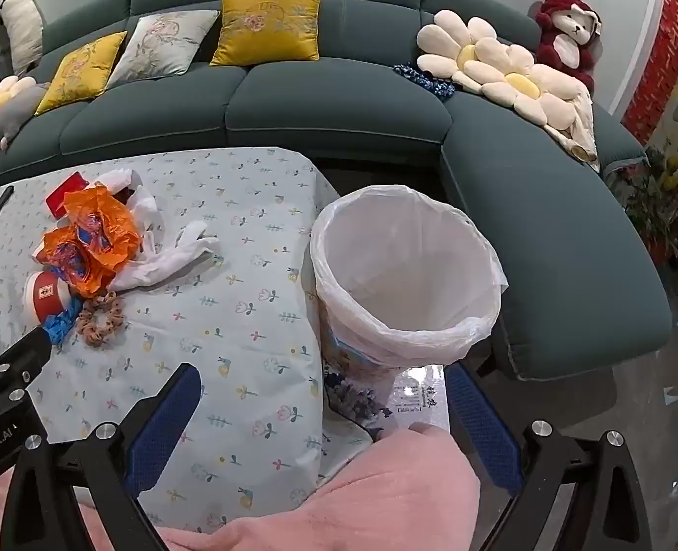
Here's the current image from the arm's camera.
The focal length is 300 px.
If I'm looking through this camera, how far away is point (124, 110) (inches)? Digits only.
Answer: 28.4
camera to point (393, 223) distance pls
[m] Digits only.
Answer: 0.477
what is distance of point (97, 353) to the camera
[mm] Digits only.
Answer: 265
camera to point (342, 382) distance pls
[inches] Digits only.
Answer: 20.6
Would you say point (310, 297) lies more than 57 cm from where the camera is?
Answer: No.
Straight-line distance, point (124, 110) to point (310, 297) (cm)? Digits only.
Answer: 97.7
